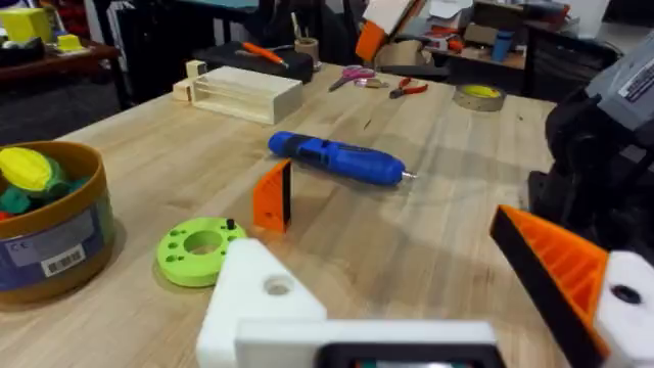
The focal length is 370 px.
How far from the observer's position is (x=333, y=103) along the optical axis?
0.778 m

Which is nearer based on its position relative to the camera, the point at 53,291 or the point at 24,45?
the point at 53,291

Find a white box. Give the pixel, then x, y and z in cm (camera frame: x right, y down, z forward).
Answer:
(245, 92), at (-14.3, -17.4, 68.0)

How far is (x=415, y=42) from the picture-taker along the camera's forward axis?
1854 millimetres

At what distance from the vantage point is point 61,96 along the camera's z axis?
2.959 meters

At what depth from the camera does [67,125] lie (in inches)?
100.35

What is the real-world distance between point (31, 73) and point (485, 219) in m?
1.425

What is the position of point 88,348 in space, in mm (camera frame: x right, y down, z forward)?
(-189, 128, 298)

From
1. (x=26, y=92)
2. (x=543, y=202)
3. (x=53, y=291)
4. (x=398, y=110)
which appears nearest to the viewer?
(x=53, y=291)

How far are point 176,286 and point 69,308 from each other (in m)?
0.088

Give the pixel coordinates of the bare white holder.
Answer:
(264, 296)

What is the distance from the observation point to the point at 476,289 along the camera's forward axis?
37.2 centimetres

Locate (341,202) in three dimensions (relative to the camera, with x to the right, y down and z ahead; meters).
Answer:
(0.023, 0.020, 0.484)

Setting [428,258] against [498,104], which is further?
[498,104]

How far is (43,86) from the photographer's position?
313.0 cm

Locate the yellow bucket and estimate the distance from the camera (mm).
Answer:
[46, 230], 294 mm

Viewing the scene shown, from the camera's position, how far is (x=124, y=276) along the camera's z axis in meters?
0.361

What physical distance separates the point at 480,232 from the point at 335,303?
0.693 ft

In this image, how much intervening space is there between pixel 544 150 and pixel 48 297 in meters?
0.718

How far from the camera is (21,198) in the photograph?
0.330 meters
